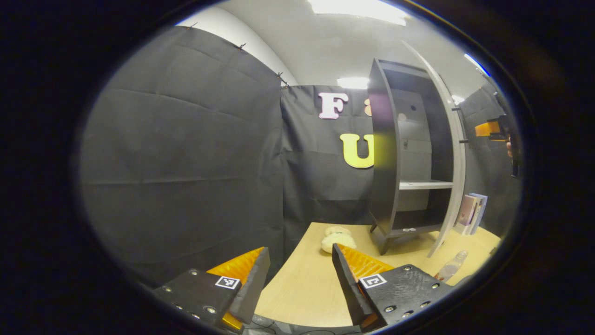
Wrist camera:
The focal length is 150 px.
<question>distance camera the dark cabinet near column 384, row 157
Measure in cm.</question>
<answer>59.6 cm</answer>
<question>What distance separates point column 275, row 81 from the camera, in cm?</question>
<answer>122.3 cm</answer>
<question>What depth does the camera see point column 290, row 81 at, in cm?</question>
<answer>256.0 cm</answer>
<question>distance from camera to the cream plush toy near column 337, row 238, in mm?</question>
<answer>550 mm</answer>
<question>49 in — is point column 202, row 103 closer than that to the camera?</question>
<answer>yes</answer>
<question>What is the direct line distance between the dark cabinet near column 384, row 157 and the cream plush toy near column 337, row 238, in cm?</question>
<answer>45.5 cm</answer>
